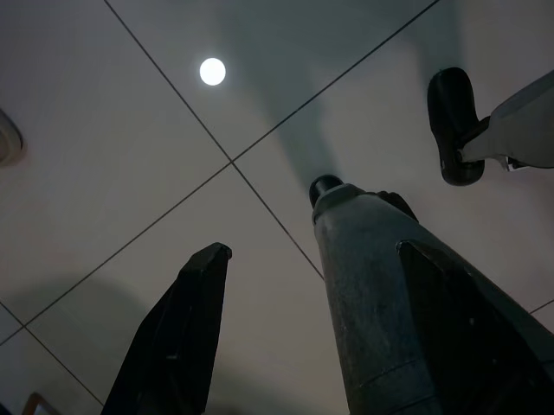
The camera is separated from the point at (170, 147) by 60 cm.
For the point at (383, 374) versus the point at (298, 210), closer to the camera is the point at (383, 374).
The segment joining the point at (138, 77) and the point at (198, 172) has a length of 18 cm.
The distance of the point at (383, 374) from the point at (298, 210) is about 53 cm.
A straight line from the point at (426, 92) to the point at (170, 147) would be 44 cm long.
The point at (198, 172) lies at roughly 61 cm from the camera.
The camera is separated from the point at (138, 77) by 57 cm.
